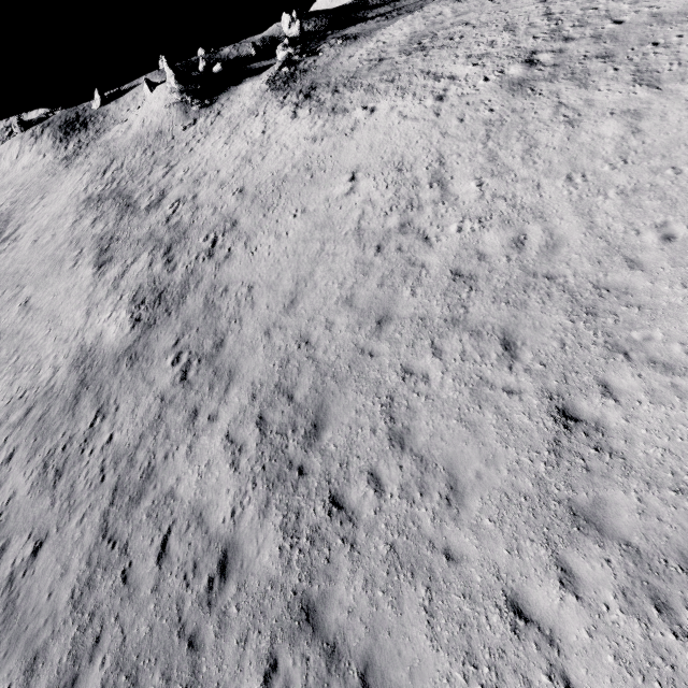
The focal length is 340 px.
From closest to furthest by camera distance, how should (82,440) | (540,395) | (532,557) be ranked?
(532,557) < (540,395) < (82,440)

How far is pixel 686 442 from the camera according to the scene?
22.2 feet

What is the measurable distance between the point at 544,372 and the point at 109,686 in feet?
39.7

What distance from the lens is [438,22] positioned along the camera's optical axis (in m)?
30.5

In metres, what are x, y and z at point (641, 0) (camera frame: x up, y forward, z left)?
(16.80, 16.83, -14.54)

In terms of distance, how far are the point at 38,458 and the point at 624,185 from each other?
22841 millimetres

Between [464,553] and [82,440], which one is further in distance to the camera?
[82,440]

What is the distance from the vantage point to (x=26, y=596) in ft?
30.7

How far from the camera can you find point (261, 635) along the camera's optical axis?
7082 mm

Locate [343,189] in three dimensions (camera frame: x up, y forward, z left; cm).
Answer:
(802, 1789, 3)

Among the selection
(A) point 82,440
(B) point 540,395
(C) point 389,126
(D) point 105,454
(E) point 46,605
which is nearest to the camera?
(B) point 540,395

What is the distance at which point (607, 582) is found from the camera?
593 cm

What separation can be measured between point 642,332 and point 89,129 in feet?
255

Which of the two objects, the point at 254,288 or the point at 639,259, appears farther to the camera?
the point at 254,288

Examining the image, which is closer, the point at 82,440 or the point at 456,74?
the point at 82,440

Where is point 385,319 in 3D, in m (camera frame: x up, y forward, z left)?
(0.83, 11.81, -1.42)

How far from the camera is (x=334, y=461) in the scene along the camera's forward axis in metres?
9.13

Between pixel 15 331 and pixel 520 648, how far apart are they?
2832 cm

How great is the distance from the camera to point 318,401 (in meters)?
10.6

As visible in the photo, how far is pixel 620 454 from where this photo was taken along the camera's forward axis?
23.2 feet

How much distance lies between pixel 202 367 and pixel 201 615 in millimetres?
7941

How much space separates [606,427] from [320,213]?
1461 centimetres

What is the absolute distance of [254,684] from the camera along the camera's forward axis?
21.6 ft
